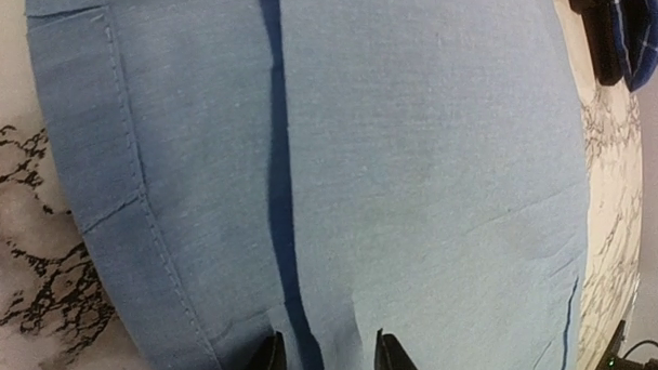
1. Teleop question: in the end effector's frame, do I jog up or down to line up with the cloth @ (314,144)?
up
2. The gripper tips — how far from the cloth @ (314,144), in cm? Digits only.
5.8
